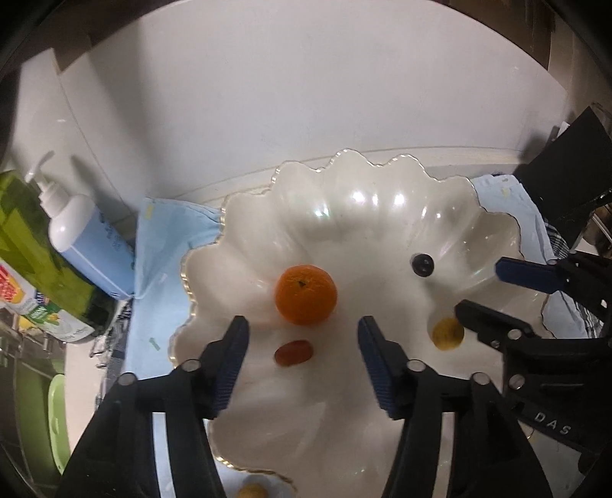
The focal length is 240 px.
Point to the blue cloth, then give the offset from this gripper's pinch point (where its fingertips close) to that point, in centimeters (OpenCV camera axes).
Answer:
(165, 245), offset (-14.4, -5.0, 8.4)

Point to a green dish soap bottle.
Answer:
[34,249]

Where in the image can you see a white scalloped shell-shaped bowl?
[383, 184]

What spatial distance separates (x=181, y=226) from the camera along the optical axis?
21.6cm

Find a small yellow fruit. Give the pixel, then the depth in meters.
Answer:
(446, 333), 0.142 meters

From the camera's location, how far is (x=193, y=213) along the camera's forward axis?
21.4 centimetres

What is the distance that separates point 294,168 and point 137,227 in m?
0.187

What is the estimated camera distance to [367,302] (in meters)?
0.191

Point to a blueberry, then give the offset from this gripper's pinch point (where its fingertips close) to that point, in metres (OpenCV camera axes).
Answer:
(423, 264), offset (0.108, -0.031, 0.062)

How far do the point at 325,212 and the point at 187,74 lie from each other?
0.586 ft

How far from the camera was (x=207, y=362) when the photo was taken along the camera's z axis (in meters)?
0.079

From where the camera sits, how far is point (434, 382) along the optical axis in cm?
6.5

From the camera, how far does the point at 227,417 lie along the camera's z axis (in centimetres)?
10.6

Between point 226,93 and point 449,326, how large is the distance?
0.249 m

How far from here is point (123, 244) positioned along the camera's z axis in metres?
0.190

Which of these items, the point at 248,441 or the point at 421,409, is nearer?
the point at 421,409

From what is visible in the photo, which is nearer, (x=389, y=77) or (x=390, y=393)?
(x=390, y=393)

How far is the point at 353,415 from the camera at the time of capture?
138 mm

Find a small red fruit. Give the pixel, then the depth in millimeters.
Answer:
[293, 353], 161 millimeters

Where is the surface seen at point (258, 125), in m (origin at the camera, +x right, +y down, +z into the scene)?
(-0.040, -0.120, 0.182)

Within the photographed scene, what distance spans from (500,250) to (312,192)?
0.618 feet

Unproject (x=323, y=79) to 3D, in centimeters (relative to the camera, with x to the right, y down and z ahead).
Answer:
(1.7, -15.5, 15.8)

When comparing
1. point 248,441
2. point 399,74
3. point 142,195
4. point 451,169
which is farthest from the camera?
point 451,169
